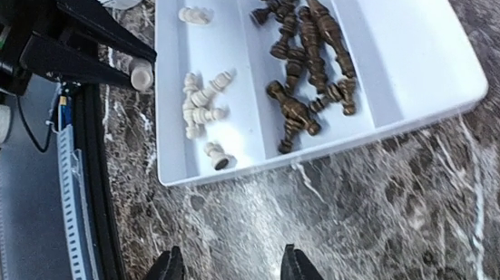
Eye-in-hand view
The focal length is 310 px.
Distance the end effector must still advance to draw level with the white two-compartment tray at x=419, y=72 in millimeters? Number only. 132
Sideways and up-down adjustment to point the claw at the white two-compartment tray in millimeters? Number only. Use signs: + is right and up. 139, 24
